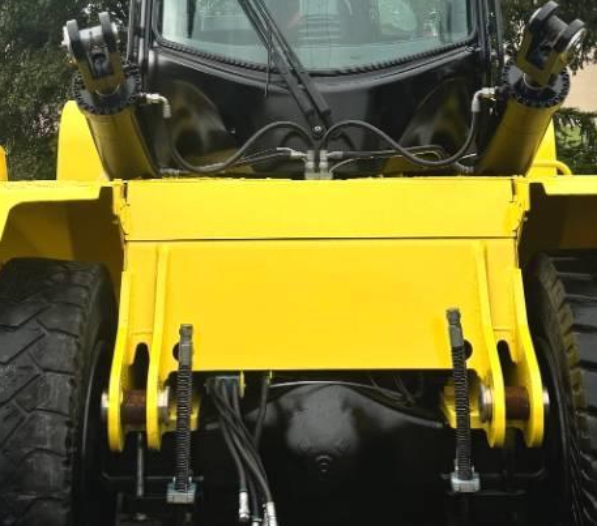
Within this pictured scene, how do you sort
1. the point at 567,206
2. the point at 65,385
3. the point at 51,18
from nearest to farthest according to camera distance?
1. the point at 65,385
2. the point at 567,206
3. the point at 51,18

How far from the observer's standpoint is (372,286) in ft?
12.4

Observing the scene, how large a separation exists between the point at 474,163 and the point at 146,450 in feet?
5.14

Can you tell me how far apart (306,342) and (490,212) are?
0.68 metres

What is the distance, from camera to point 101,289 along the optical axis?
3.97 metres

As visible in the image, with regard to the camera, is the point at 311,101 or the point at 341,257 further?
the point at 311,101

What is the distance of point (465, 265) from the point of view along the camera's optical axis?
3838mm

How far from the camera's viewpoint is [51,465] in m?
3.57

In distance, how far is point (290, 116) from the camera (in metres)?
4.60

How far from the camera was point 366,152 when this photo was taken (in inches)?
181

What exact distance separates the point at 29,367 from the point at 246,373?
731 millimetres

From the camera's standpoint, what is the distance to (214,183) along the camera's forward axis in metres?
3.88

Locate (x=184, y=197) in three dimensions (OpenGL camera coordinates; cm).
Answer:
(-34, 20, -387)

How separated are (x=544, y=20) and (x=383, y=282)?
884 mm

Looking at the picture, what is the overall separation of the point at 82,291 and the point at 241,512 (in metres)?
0.82

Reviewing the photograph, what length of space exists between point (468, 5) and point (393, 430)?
1815 mm

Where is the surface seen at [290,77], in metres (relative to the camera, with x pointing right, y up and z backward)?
(-0.03, 0.66, -4.59)

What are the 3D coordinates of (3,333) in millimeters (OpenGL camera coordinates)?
(-844, -200, -3720)

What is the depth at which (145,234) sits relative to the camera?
3883mm

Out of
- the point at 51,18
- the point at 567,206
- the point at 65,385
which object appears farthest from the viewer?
the point at 51,18

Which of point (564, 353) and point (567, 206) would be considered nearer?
point (564, 353)

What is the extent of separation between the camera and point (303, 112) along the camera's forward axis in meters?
4.57
